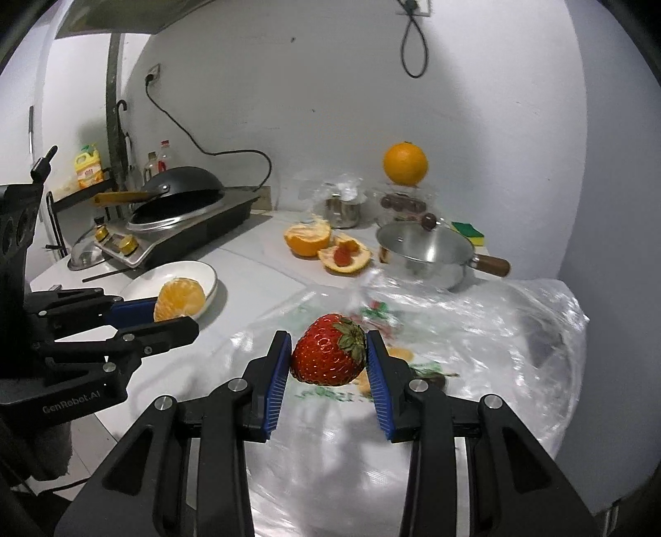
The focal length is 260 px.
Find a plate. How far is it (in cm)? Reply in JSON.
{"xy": [148, 284], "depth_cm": 37.1}
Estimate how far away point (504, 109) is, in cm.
41.3
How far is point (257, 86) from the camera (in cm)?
59.0
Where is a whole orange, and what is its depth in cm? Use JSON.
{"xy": [405, 161], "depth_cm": 44.5}
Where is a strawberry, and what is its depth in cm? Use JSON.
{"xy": [329, 355], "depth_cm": 10.0}
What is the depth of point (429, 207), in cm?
48.2
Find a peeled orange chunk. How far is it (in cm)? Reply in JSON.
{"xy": [182, 297], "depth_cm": 13.1}
